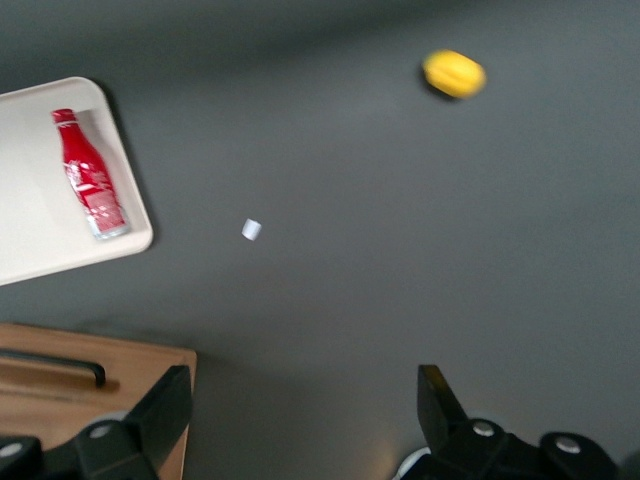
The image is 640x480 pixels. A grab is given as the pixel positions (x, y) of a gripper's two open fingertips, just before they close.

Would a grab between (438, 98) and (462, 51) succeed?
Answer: Yes

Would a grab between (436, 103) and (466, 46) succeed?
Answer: Yes

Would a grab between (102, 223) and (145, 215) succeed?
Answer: No

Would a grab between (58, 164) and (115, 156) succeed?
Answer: Yes

